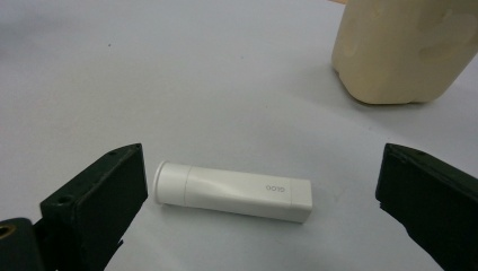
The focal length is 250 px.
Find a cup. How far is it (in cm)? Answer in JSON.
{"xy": [406, 51], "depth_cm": 16.6}
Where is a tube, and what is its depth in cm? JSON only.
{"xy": [235, 191], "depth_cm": 13.4}
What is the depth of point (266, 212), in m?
0.136
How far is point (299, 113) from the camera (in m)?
0.207
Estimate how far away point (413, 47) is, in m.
0.164
